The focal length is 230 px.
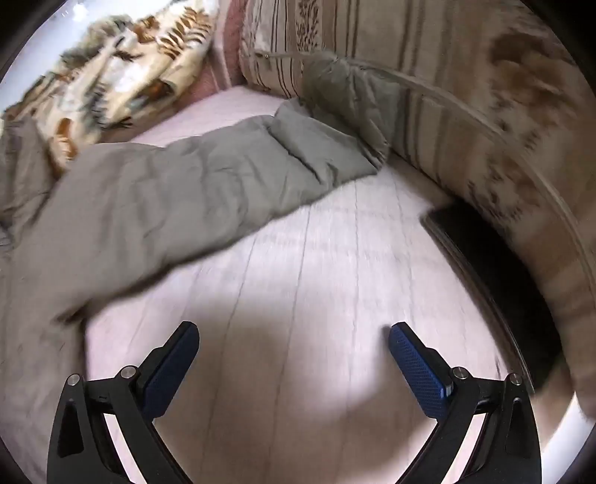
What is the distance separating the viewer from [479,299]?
4.22 inches

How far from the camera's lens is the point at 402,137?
14.4cm

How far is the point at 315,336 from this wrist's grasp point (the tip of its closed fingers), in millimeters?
20

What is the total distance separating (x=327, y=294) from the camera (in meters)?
0.127

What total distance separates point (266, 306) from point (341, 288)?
4.3 centimetres

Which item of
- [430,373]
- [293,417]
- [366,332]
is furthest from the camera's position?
[366,332]

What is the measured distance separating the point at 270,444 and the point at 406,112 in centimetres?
21.6

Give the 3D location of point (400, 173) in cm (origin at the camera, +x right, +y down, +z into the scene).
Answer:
(9.8, -7.8, 18.6)

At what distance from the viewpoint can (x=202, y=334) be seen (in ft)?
0.393

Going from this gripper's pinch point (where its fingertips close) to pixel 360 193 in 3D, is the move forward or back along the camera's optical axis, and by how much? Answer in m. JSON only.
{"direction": "forward", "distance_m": 0.046}

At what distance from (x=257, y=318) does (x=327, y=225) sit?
0.259 ft

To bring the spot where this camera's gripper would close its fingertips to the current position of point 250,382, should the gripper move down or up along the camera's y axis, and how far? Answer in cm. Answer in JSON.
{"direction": "down", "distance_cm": 2.6}

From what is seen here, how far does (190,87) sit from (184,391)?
0.420 metres

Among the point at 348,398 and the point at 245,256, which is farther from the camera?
the point at 245,256

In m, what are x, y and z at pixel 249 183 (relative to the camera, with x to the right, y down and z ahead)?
(-0.033, -0.054, 0.159)

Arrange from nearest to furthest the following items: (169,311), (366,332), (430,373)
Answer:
1. (430,373)
2. (366,332)
3. (169,311)

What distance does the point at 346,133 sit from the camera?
20.4cm

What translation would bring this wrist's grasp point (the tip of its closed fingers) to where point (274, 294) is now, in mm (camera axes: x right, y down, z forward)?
(-12, -15, 2)

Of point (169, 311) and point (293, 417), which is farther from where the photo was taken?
point (169, 311)

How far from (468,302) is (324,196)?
13.1 centimetres

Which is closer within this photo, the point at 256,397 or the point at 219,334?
the point at 256,397

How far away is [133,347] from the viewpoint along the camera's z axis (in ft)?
0.379

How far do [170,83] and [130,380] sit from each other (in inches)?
16.72

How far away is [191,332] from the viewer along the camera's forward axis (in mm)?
98

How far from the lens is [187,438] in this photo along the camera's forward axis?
0.268 ft

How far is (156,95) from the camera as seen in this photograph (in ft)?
0.855

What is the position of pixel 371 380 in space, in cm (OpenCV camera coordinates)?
(3.7, 5.9, 9.4)
